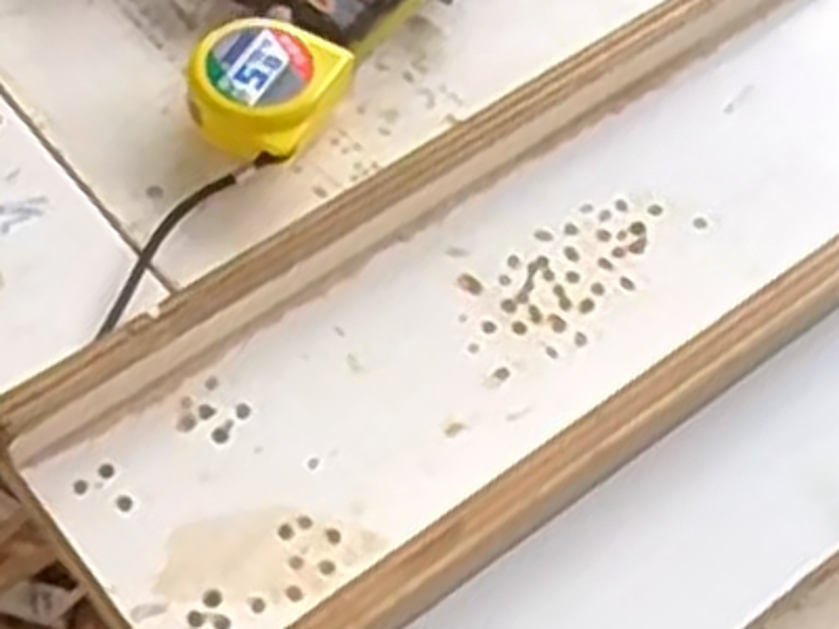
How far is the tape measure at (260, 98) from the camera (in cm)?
67.0
